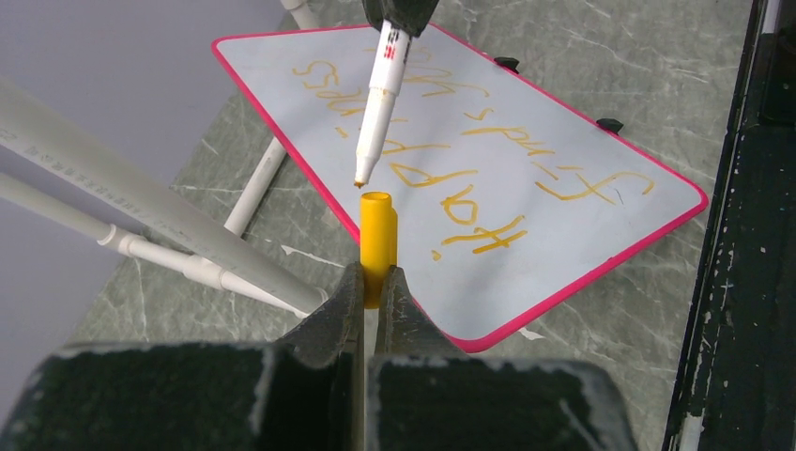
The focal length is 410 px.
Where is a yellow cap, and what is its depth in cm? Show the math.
Location: (376, 244)
Opposite edges: (360, 250), (396, 250)
Size in the image = 396 - 360 = 36 px
Physical size ≈ 1.3 cm
Distance from the camera = focal length · physical size / size in the image = 410 · 1.3 / 36 = 14.8 cm
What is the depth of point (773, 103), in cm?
38.0
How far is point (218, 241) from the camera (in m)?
0.28
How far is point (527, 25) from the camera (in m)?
0.54
